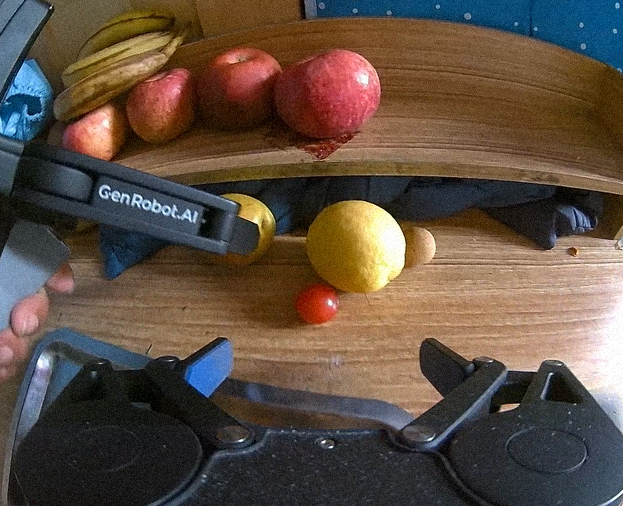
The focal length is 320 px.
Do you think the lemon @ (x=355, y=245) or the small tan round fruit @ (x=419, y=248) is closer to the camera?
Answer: The lemon
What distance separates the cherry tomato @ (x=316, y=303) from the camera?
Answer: 0.180 metres
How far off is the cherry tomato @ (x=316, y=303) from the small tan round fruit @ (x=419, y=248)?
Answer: 0.075 metres
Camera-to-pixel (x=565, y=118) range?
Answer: 0.198 metres
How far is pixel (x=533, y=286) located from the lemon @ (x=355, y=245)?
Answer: 0.135 metres
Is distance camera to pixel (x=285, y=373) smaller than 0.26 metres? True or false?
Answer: True
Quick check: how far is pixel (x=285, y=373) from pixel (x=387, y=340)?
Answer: 0.063 metres
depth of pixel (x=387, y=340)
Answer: 0.178 metres
